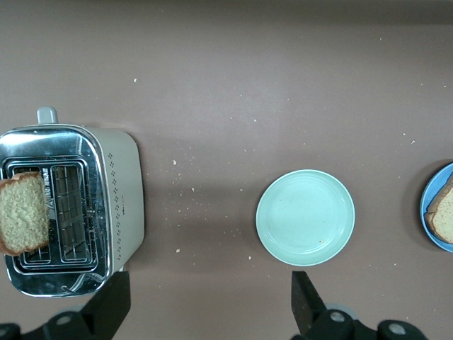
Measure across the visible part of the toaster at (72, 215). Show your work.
Physical size ~ 24.3 cm
Edges: (68, 125), (77, 294)
Apparent size = sqrt((77 - 68)**2 + (294 - 125)**2) = 169 px
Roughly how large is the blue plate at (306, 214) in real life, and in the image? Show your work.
Physical size ~ 19.8 cm
Edges: (256, 217), (354, 217)
Apparent size = 354 - 256 = 98 px
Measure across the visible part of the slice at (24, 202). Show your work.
Physical size ~ 10.4 cm
Edges: (24, 173), (24, 251)
Apparent size = 251 - 173 = 78 px
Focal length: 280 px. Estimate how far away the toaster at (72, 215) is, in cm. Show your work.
Depth = focal length * physical size / apparent size = 280 * 24.3 / 169 = 40.3 cm
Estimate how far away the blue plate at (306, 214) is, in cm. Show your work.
Depth = focal length * physical size / apparent size = 280 * 19.8 / 98 = 56.6 cm
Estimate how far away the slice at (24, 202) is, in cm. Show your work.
Depth = focal length * physical size / apparent size = 280 * 10.4 / 78 = 37.3 cm
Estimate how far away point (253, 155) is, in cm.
55.3
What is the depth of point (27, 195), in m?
0.369
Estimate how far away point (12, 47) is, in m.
0.525
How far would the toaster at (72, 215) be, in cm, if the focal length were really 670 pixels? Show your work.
Depth = focal length * physical size / apparent size = 670 * 24.3 / 169 = 96.3 cm
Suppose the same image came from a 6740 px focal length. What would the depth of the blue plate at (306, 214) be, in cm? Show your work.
Depth = focal length * physical size / apparent size = 6740 * 19.8 / 98 = 1361.8 cm
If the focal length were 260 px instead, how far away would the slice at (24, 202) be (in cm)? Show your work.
Depth = focal length * physical size / apparent size = 260 * 10.4 / 78 = 34.7 cm
